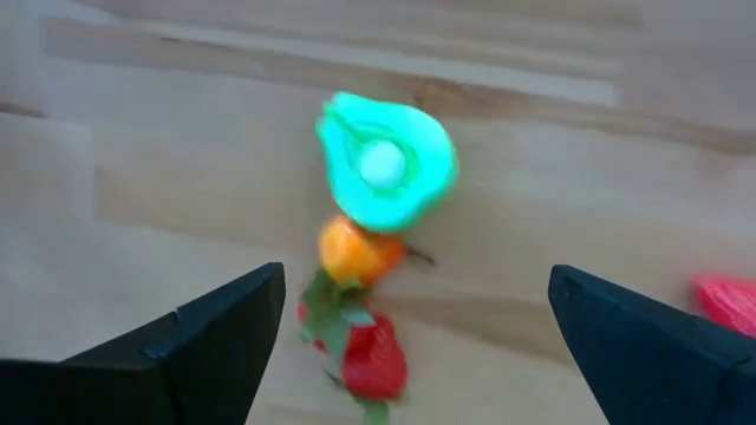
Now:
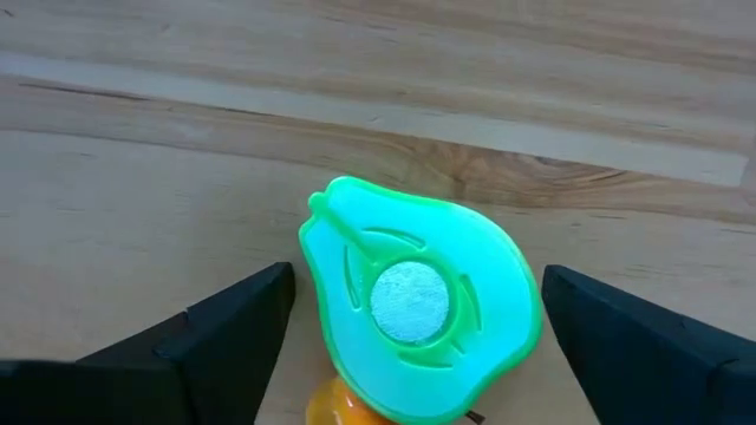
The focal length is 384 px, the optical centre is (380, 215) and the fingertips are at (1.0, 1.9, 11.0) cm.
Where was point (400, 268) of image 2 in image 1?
[376, 145]
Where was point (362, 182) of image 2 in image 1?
[355, 96]
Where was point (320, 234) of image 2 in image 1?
[331, 127]
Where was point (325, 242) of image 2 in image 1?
[333, 132]
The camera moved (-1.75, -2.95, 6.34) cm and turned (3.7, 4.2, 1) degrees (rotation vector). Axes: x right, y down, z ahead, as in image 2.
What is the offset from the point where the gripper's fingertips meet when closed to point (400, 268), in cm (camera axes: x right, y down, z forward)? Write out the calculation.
Match in image 1: (376, 145)
Lens distortion: small
Corrected for the turn = (376, 145) rotated by (-3.7, -4.2, -1) degrees = (347, 170)
Disparity in y = 170 - 268 = -98 px
Pixels from centre = 170 - 215 = -45 px
Depth = (focal length * move down - pixels from centre * move ahead) / disparity = (384 * (-2.95) - (-45) * 6.34) / (-98) = (-1132.8 - (-285.3)) / (-98) = -847.5 / (-98) = 8.6 cm
Right of the camera = (x - centre x) * depth / focal length = (400 - 380) * 8.6 / 384 = 0.4 cm
Down from the camera = (y - centre y) * depth / focal length = (268 - 215) * 8.6 / 384 = 1.2 cm
Offset = (right, down, depth) - fingertips = (0.4, 1.2, 8.6) - (1.0, 1.9, 11.0) = (-0.6, -0.7, -2.4) cm
Between the fingers? maybe
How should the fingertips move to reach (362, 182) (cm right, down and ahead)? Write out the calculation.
Match in image 1: (355, 96)
Lens distortion: small
Corrected for the turn = (355, 96) rotated by (-3.7, -4.2, -1) degrees = (325, 123)
Disparity in y = 123 - 182 = -59 px
Pixels from centre = 123 - 215 = -92 px
Depth = (focal length * move down - pixels from centre * move ahead) / disparity = (384 * (-2.95) - (-92) * 6.34) / (-59) = (-1132.8 - (-583.28)) / (-59) = -549.52 / (-59) = 9.3 cm
Right of the camera = (x - centre x) * depth / focal length = (362 - 380) * 9.3 / 384 = -0.4 cm
Down from the camera = (y - centre y) * depth / focal length = (182 - 215) * 9.3 / 384 = -0.8 cm
Offset = (right, down, depth) - fingertips = (-0.4, -0.8, 9.3) - (1.0, 1.9, 11.0) = (-1.4, -2.7, -1.7) cm
Between the fingers? no
